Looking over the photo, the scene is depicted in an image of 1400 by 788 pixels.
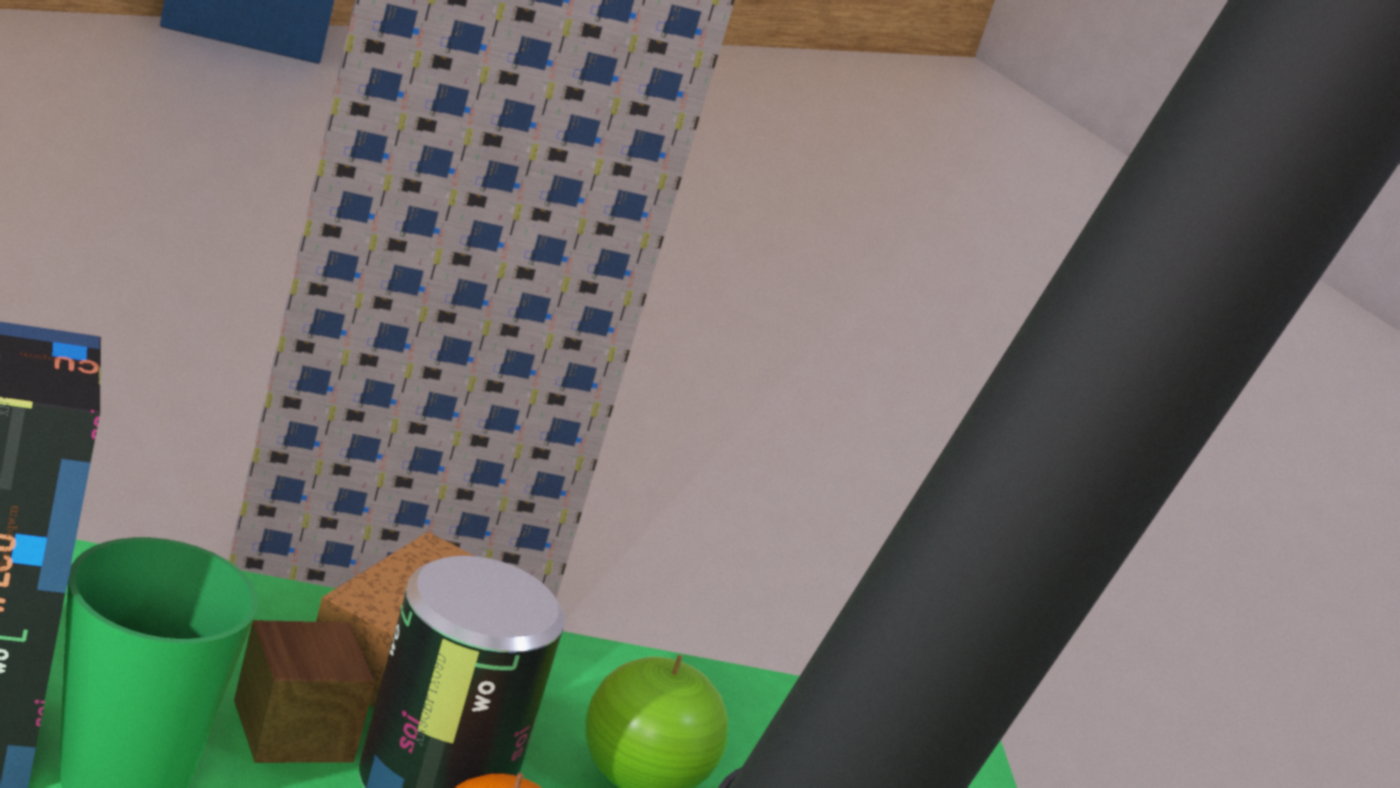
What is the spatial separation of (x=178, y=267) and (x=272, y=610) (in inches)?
88.58

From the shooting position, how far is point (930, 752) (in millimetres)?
733

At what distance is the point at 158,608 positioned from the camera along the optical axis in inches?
42.45

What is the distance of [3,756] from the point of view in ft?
3.41

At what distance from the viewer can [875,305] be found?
4.00 meters

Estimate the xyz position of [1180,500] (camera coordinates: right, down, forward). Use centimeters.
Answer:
(73.2, 16.2, 365.2)

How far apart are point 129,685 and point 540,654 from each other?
0.18m

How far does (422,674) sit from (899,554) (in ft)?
1.31

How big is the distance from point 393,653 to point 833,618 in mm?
1978

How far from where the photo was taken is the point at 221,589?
1.07 metres

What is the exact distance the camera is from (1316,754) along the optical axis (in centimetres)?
307.4

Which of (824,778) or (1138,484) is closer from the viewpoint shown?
(1138,484)

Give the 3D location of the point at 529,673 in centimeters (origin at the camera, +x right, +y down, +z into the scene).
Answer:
(-7.7, 12.6, 107.7)

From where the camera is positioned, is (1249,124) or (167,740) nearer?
(1249,124)

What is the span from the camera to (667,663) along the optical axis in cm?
117.1

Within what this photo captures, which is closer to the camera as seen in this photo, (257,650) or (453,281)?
(257,650)

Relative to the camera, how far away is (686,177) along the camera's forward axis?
4.29 meters

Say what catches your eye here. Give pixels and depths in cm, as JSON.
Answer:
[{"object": "cube", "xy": [303, 692], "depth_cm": 110.4}]
